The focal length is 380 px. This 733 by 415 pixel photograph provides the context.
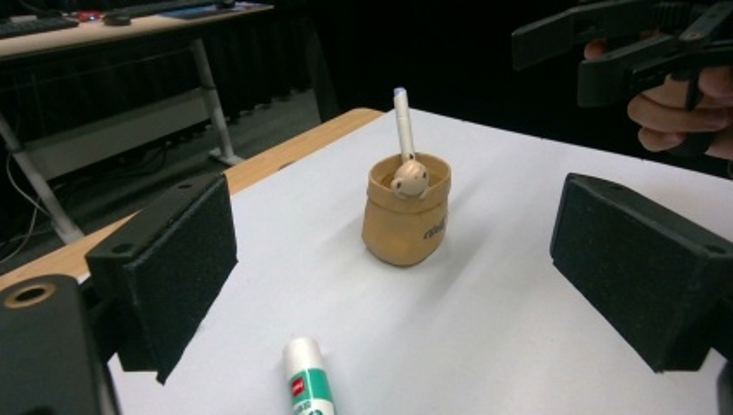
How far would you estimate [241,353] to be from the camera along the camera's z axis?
28.0 cm

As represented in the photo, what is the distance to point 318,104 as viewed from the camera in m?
1.660

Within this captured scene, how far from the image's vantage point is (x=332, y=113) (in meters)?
1.626

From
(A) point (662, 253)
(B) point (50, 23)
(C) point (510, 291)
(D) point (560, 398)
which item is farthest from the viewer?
(B) point (50, 23)

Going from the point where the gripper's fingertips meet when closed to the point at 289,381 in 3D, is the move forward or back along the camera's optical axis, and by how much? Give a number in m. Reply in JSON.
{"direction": "forward", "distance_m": 0.134}

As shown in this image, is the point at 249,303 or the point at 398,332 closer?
the point at 398,332

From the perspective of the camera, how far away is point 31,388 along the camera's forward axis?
0.043 metres

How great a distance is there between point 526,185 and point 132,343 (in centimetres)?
44.9

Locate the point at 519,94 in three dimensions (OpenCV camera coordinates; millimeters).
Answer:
(397, -296, 969)

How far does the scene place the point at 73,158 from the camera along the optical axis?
1.475 meters

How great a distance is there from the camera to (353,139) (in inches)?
22.99

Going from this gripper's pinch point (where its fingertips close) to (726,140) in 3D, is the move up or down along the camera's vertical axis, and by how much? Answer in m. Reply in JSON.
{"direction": "up", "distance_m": 0.041}

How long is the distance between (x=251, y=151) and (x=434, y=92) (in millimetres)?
1196

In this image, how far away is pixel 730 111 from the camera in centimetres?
22.1

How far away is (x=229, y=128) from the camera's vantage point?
2.352 meters

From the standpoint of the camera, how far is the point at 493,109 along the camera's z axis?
1.051 metres

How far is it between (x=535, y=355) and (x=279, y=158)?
1.460ft

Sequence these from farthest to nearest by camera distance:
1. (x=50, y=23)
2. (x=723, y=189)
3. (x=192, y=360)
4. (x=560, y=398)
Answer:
(x=50, y=23)
(x=723, y=189)
(x=192, y=360)
(x=560, y=398)

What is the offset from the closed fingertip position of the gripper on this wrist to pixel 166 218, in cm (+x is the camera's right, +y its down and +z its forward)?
(-4.4, 0.7, -3.4)

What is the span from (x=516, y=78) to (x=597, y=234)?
1003mm

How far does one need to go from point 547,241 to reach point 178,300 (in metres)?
0.359

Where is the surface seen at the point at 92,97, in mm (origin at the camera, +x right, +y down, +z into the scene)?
(-1291, -523, 1756)

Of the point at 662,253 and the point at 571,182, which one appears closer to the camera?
the point at 662,253

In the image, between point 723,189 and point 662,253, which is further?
point 723,189

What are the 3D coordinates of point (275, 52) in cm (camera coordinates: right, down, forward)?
(-61.4, -105.7, 253.9)

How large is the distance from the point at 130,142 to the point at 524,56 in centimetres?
179.0

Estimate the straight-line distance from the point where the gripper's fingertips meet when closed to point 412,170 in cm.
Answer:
18.6
